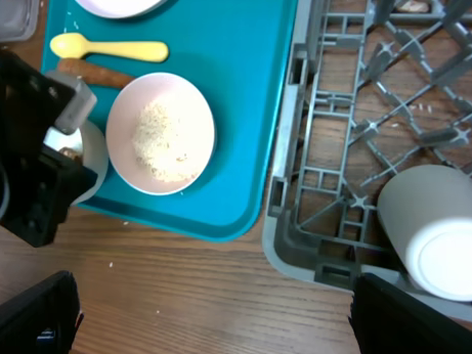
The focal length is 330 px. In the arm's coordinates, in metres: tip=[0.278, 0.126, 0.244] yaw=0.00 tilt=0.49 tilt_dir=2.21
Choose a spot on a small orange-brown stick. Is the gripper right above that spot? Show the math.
Small orange-brown stick: pixel (94, 77)
Spot straight below the gripper: (282, 206)
Gap right in the picture ≈ -0.221 m
Gap up in the picture ≈ 0.128 m
Picture right, in the arm's axes = (cos(yaw), sin(yaw)) = (cos(0.00), sin(0.00)) = (1.000, 0.000)
Picture up, in the arm's axes = (-sin(yaw), cos(yaw)) = (0.000, 1.000)
Move = gap right × picture right + gap up × picture up = -0.221 × (1.000, 0.000) + 0.128 × (0.000, 1.000) = (-0.221, 0.128) m
Target = tip + move = (0.278, 0.126) + (-0.221, 0.128) = (0.057, 0.254) m
Length of the move = √((-0.221)² + 0.128²) = 0.255 m
Lined up (within 0.02 m)? 0.255 ≥ 0.02, so no
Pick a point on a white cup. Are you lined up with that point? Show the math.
White cup: pixel (447, 236)
Spot straight below the gripper: (282, 206)
Gap right in the picture ≈ 0.101 m
Gap up in the picture ≈ -0.009 m
Picture right, in the arm's axes = (cos(yaw), sin(yaw)) = (cos(0.00), sin(0.00)) = (1.000, 0.000)
Picture up, in the arm's axes = (-sin(yaw), cos(yaw)) = (0.000, 1.000)
Move = gap right × picture right + gap up × picture up = 0.101 × (1.000, 0.000) + (-0.009) × (0.000, 1.000) = (0.101, -0.009) m
Target = tip + move = (0.278, 0.126) + (0.101, -0.009) = (0.379, 0.117) m
Length of the move = √(0.101² + (-0.009)²) = 0.101 m
Lined up (within 0.02 m)? 0.101 ≥ 0.02, so no
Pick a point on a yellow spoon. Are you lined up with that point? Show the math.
Yellow spoon: pixel (111, 48)
Spot straight below the gripper: (282, 206)
Gap right in the picture ≈ -0.206 m
Gap up in the picture ≈ 0.162 m
Picture right, in the arm's axes = (cos(yaw), sin(yaw)) = (cos(0.00), sin(0.00)) = (1.000, 0.000)
Picture up, in the arm's axes = (-sin(yaw), cos(yaw)) = (0.000, 1.000)
Move = gap right × picture right + gap up × picture up = -0.206 × (1.000, 0.000) + 0.162 × (0.000, 1.000) = (-0.206, 0.162) m
Target = tip + move = (0.278, 0.126) + (-0.206, 0.162) = (0.072, 0.288) m
Length of the move = √((-0.206)² + 0.162²) = 0.262 m
Lined up (within 0.02 m)? 0.262 ≥ 0.02, so no
